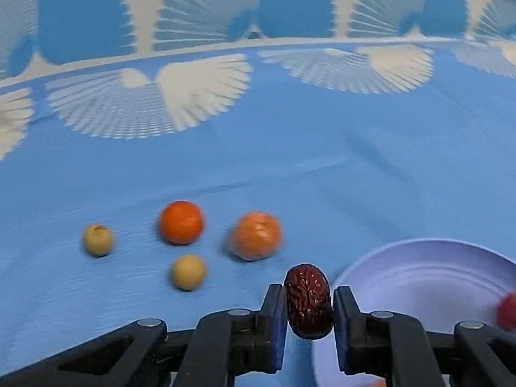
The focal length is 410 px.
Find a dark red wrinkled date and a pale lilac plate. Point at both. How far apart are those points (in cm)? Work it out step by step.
Dark red wrinkled date: pixel (306, 299), depth ≈ 14.7 cm
Pale lilac plate: pixel (412, 268), depth ≈ 31.7 cm
Offset in the image plane ≈ 8.4 cm
Depth offset = 31.7 - 14.7 = 17.0 cm
Straight-line distance = √(offset in the image plane² + depth offset²) = √(8.4² + 17.0²) = 19.0 cm
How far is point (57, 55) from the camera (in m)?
0.434
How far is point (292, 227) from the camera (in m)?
0.354
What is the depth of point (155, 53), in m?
0.506
